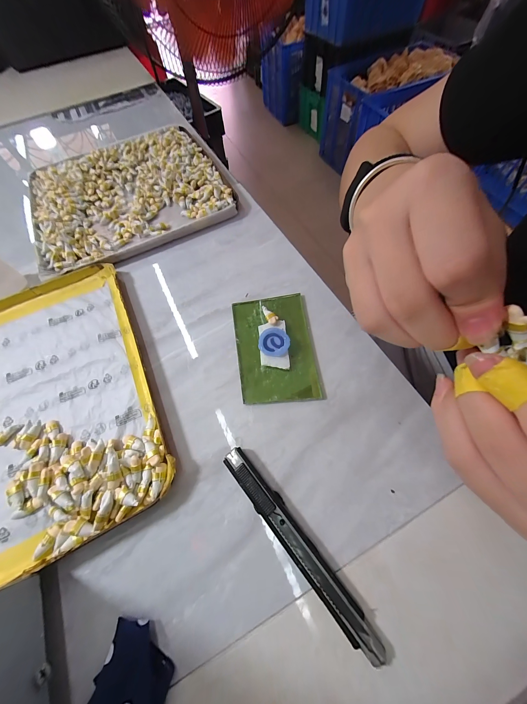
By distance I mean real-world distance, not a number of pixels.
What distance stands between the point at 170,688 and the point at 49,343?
0.871 ft

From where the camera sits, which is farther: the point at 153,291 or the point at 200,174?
the point at 200,174

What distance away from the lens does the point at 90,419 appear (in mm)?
199

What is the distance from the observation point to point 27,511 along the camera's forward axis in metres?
0.17

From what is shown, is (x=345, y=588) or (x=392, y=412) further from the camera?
(x=392, y=412)

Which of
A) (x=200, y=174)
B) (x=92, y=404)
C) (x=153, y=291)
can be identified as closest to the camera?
(x=92, y=404)

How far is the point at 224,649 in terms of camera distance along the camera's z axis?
13.9cm

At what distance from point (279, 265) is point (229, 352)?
0.12 metres

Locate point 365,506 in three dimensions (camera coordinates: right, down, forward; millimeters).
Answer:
(70, 106, 165)

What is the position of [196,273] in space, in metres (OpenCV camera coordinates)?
(-0.074, -0.086, 0.264)

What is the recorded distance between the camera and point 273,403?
196 millimetres

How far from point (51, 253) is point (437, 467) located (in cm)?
41.8

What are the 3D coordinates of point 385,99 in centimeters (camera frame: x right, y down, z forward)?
(53.8, -111.6, 106.2)

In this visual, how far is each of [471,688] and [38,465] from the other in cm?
29.6

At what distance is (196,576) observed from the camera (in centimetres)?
15.3

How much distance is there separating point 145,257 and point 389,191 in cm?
25.8

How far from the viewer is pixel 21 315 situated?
0.25m

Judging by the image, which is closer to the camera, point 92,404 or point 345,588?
point 345,588

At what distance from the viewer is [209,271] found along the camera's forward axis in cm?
26.3

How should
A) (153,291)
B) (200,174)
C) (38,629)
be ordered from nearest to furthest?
(38,629), (153,291), (200,174)

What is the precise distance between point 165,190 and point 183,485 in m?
0.34

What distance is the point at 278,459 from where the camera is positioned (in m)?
0.18

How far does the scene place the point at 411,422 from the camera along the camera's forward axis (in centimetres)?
18.5
